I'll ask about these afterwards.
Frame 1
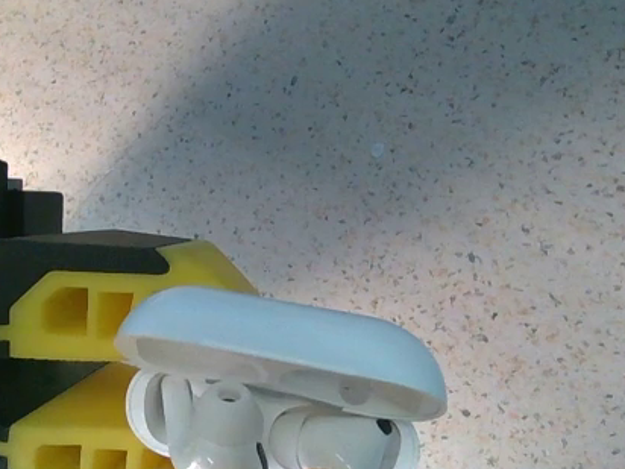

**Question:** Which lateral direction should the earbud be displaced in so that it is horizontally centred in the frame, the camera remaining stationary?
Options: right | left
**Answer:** right

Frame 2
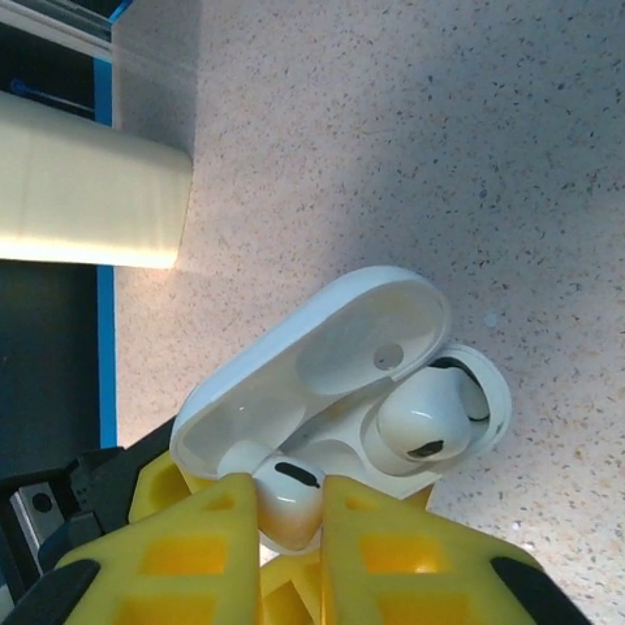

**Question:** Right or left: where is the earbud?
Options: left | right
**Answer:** right

